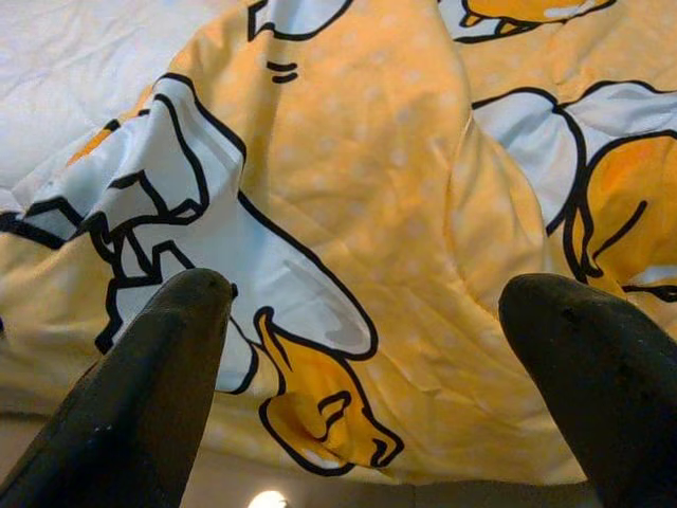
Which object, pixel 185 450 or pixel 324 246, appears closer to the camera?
pixel 185 450

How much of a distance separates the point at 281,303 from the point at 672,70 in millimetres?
297

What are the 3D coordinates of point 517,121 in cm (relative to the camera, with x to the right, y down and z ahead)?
(11.5, -8.3, 27.1)

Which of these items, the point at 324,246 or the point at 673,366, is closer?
the point at 673,366

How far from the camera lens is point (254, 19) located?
28.5cm

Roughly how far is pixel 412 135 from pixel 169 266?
0.495 ft

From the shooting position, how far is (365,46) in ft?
0.894

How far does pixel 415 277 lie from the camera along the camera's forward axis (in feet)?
0.792

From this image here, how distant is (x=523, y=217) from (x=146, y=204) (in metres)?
0.198

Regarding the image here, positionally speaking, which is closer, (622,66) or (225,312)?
(225,312)

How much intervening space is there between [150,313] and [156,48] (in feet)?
1.183

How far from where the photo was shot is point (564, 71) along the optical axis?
28.7 centimetres

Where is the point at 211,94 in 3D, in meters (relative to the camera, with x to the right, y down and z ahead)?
(-0.074, -0.093, 0.256)

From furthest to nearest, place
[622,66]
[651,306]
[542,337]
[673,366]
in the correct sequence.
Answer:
[622,66] → [651,306] → [542,337] → [673,366]

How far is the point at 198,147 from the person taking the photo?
0.786 ft

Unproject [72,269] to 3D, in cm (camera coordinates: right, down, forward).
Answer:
(-12.1, 0.8, 19.8)

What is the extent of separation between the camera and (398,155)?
9.66 inches

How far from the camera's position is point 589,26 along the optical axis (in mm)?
309

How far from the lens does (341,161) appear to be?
25.4 centimetres

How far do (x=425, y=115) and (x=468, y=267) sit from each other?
0.088m

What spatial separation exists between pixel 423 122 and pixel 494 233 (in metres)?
0.073

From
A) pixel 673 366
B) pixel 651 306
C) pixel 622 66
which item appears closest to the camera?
pixel 673 366

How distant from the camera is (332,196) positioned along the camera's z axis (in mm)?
256
